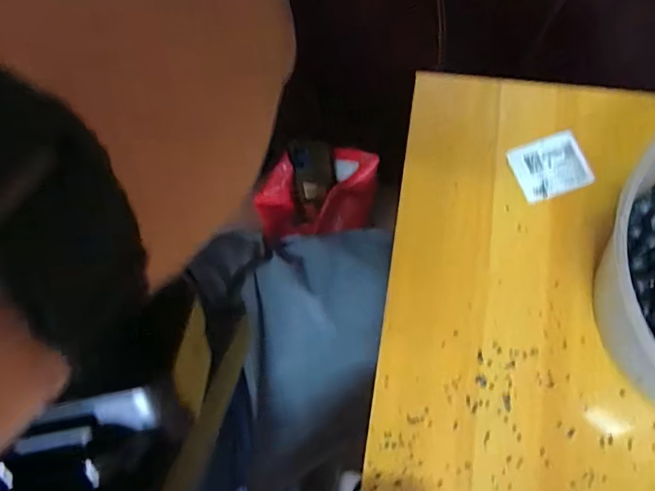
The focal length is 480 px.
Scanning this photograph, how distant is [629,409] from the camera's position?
1.019 feet

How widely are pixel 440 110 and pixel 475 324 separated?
186 millimetres

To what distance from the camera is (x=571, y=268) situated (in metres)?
0.353

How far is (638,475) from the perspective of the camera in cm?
29.6

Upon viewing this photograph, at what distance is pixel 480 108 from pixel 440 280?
0.156 meters

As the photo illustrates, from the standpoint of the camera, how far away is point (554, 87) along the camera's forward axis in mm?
406

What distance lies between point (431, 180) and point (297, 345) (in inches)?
7.84

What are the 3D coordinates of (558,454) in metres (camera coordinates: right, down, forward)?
(0.162, 0.145, 0.309)

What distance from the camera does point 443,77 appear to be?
0.426 m

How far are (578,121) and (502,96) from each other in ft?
0.220

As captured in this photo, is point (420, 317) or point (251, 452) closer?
point (420, 317)

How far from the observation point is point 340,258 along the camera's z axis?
0.477 meters

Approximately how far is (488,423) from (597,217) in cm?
18.0

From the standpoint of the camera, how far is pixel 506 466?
1.025 ft

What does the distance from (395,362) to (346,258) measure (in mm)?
150

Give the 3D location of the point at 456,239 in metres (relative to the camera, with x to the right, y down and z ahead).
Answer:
(0.106, -0.004, 0.381)

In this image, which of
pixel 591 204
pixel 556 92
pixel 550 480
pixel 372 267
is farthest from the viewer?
pixel 372 267

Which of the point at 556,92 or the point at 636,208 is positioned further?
the point at 556,92

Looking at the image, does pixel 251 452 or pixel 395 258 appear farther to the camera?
pixel 251 452

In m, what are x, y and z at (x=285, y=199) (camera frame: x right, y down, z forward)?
(-0.069, -0.078, 0.882)

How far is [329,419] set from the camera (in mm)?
452

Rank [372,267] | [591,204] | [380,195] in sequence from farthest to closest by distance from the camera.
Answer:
[380,195] → [372,267] → [591,204]

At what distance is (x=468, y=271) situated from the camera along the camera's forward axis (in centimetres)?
37.0
